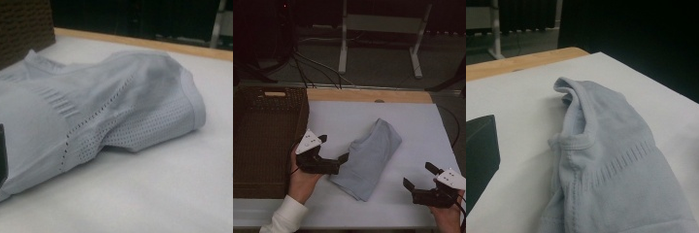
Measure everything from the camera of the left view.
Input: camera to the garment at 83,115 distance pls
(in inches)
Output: 8.2 inches
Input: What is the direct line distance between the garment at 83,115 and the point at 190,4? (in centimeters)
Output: 207.2 centimeters
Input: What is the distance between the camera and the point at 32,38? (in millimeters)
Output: 466 millimeters
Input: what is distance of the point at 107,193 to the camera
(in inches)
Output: 8.3 inches
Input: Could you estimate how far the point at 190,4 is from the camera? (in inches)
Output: 77.5 inches
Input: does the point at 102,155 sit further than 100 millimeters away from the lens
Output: yes
